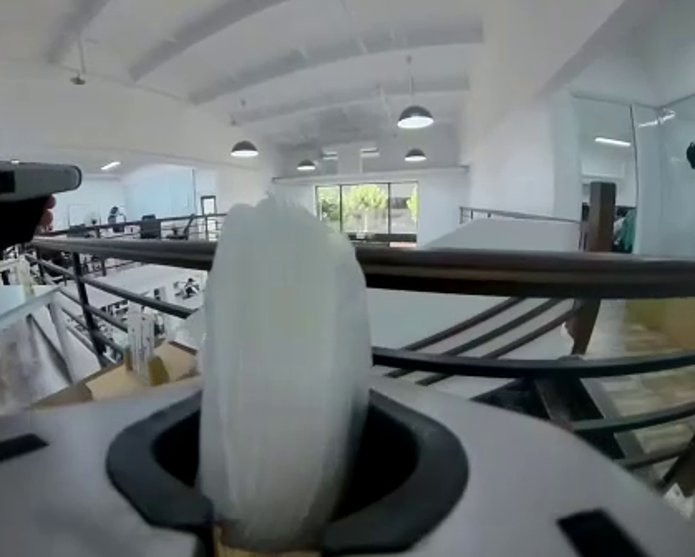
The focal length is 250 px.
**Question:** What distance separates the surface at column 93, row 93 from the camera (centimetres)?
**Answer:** 207 cm

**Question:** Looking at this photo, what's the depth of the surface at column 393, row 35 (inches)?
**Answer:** 106 in

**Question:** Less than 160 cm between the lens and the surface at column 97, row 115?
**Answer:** no

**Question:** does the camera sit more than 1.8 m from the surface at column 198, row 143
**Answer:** yes

